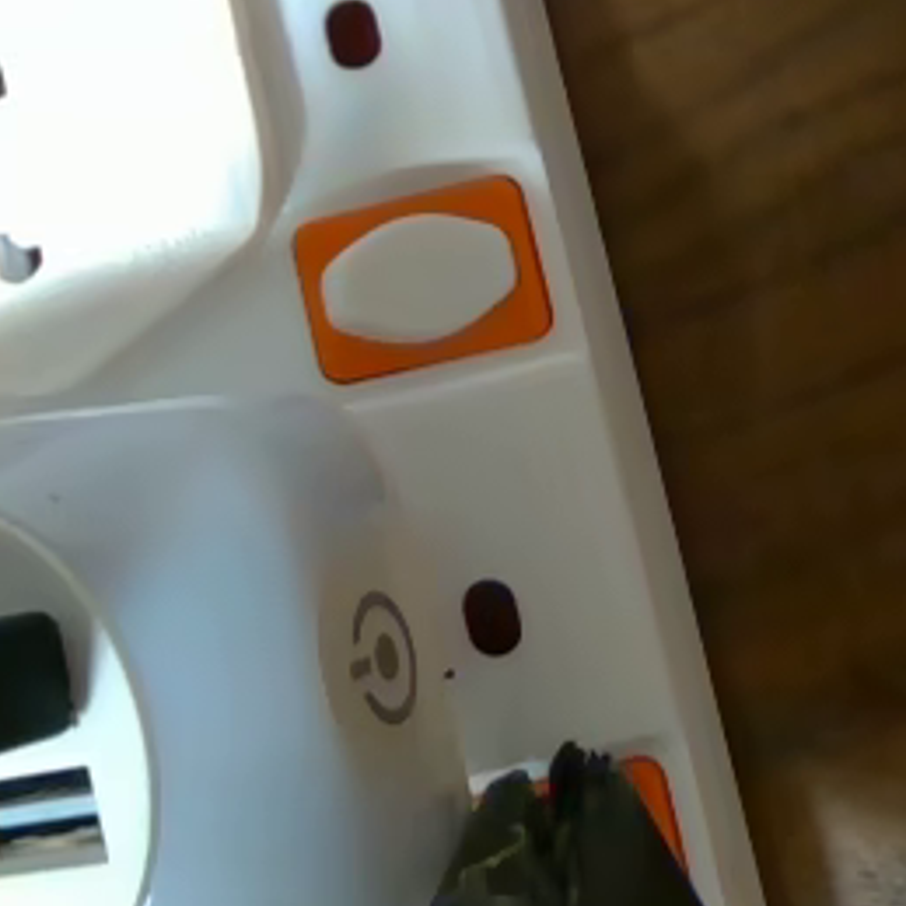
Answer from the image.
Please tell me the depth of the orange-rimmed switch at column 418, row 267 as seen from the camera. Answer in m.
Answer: It's about 0.104 m away.
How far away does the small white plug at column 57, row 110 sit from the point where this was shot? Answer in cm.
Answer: Its depth is about 11.0 cm.
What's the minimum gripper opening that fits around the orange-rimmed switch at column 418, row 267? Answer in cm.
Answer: My estimate is 2.2 cm.
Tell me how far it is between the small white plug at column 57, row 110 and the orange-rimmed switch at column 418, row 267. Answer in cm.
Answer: Straight line: 4.0 cm.
